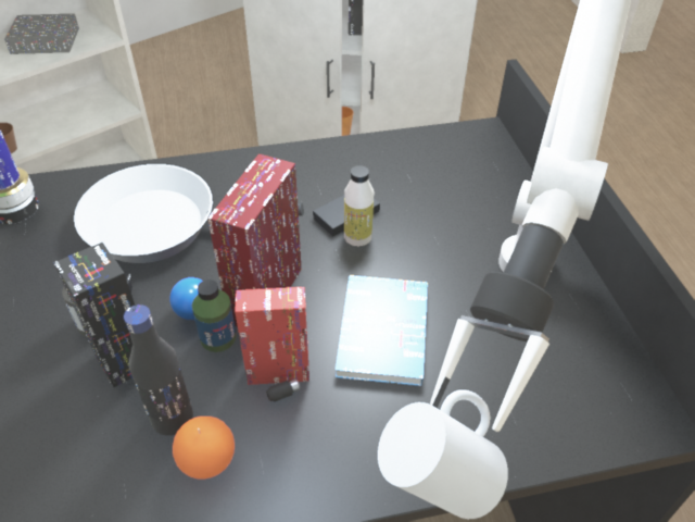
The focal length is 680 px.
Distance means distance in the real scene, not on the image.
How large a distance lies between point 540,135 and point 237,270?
26.52 inches

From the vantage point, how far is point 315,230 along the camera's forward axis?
4.051ft

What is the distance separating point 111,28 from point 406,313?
1.776 metres

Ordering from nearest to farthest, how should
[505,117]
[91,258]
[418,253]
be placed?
[91,258] < [418,253] < [505,117]

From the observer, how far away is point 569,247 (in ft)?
3.969

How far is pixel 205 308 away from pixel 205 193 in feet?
1.090

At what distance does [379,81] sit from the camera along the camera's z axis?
2.420 metres

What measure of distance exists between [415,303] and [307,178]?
385 millimetres

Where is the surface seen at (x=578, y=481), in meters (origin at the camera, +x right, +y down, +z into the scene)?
(0.314, 0.299, 0.921)

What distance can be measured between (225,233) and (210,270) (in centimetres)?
25.5

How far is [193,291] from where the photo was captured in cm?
104.7

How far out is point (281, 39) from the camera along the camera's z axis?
2.417m

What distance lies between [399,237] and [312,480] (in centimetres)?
48.3

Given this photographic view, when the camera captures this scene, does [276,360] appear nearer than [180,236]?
Yes

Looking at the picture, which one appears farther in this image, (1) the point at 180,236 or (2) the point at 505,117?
(2) the point at 505,117

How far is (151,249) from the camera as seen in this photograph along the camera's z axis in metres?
1.191

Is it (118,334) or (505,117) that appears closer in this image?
(118,334)

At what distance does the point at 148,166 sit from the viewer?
1.287 m

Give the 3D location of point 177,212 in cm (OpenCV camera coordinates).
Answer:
(-31.6, -9.0, 125.8)

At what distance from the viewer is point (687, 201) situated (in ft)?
8.636

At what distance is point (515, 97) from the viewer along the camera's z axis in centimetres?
138.7

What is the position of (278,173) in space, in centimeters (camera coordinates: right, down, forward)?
(-10.0, -12.7, 98.2)

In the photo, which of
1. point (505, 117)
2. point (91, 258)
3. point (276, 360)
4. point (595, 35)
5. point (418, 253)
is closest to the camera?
point (595, 35)
